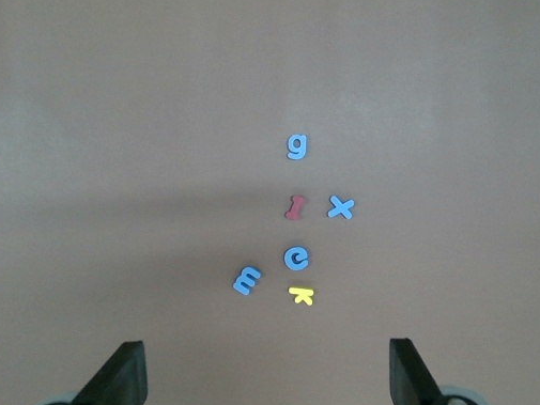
Before grasping the blue letter at (249, 274), does the gripper need to go left? Reply YES or NO.
Answer:
YES
I need the approach-axis distance from the fingertips to the blue letter at (249, 274). I need it in centimeters. Number only.
Answer:
38.6
